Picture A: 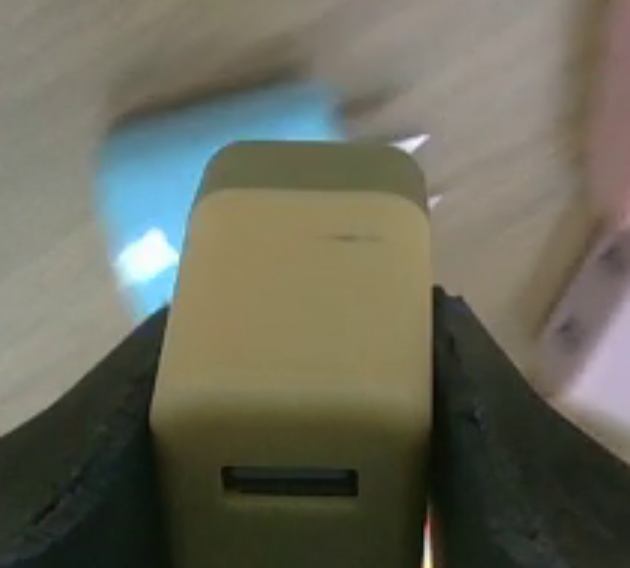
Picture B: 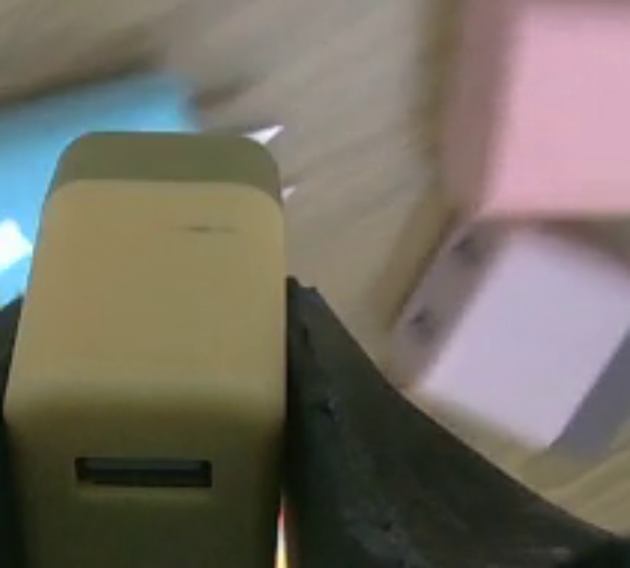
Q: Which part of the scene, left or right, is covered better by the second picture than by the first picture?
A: right
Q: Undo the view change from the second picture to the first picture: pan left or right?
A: right
